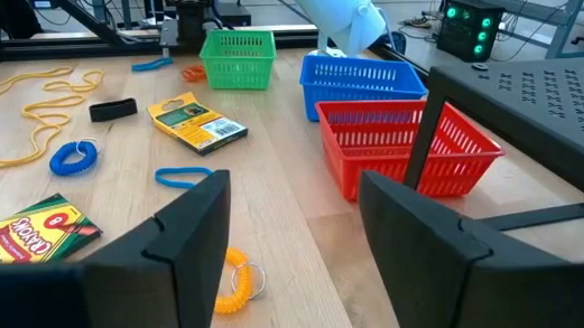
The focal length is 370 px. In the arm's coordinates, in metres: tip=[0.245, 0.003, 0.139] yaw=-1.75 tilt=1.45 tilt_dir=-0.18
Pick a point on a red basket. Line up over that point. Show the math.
Red basket: pixel (370, 128)
Spot straight below the gripper: below the picture
Error right in the picture ≈ 0.110 m
Error up in the picture ≈ 0.278 m
Picture right, in the arm's axes = (cos(yaw), sin(yaw)) = (cos(-1.75), sin(-1.75)) = (-0.178, -0.984)
Picture up, in the arm's axes = (-sin(yaw), cos(yaw)) = (0.984, -0.178)
Move = error right × picture right + error up × picture up = 0.110 × (-0.178, -0.984) + 0.278 × (0.984, -0.178) = (0.254, -0.158) m
Goal = tip + move = (0.245, 0.003) + (0.254, -0.158) = (0.499, -0.155) m
Length of the move = √(0.254² + (-0.158)²) = 0.299 m
Lined up before moving (within 0.02 m)? 0.299 ≥ 0.02, so no
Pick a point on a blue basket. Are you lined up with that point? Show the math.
Blue basket: pixel (337, 87)
Spot straight below the gripper: below the picture
Error right in the picture ≈ 0.085 m
Error up in the picture ≈ 0.357 m
Picture right, in the arm's axes = (cos(yaw), sin(yaw)) = (cos(-1.75), sin(-1.75)) = (-0.178, -0.984)
Picture up, in the arm's axes = (-sin(yaw), cos(yaw)) = (0.984, -0.178)
Move = error right × picture right + error up × picture up = 0.085 × (-0.178, -0.984) + 0.357 × (0.984, -0.178) = (0.336, -0.147) m
Goal = tip + move = (0.245, 0.003) + (0.336, -0.147) = (0.581, -0.144) m
Length of the move = √(0.336² + (-0.147)²) = 0.367 m
Lined up (within 0.02 m)? 0.367 ≥ 0.02, so no
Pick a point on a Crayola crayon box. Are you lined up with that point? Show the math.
Crayola crayon box: pixel (48, 231)
Spot straight below the gripper: below the picture
Error right in the picture ≈ -0.183 m
Error up in the picture ≈ 0.128 m
Picture right, in the arm's axes = (cos(yaw), sin(yaw)) = (cos(-1.75), sin(-1.75)) = (-0.178, -0.984)
Picture up, in the arm's axes = (-sin(yaw), cos(yaw)) = (0.984, -0.178)
Move = error right × picture right + error up × picture up = -0.183 × (-0.178, -0.984) + 0.128 × (0.984, -0.178) = (0.159, 0.157) m
Goal = tip + move = (0.245, 0.003) + (0.159, 0.157) = (0.404, 0.160) m
Length of the move = √(0.159² + 0.157²) = 0.223 m
Lined up (within 0.02 m)? 0.223 ≥ 0.02, so no
